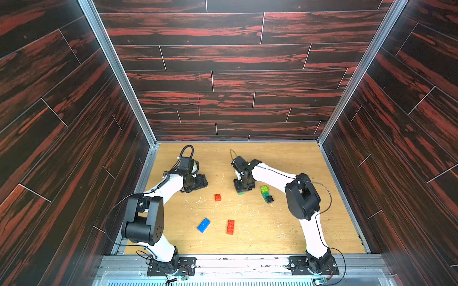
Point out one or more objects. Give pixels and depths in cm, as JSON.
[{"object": "red long lego brick", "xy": [230, 230], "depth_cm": 83.4}, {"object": "black square lego brick", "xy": [269, 199], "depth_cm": 91.6}, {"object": "aluminium front rail", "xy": [118, 270], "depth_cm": 74.7}, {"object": "blue long lego brick", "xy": [205, 223], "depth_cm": 85.2}]
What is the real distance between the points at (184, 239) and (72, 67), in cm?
83.0
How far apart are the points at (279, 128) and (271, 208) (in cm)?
53.3
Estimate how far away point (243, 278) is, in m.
0.733
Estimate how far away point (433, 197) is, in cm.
57.0
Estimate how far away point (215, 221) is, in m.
0.878
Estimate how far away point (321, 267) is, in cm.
64.4
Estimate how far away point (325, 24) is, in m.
0.726
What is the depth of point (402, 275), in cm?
68.4
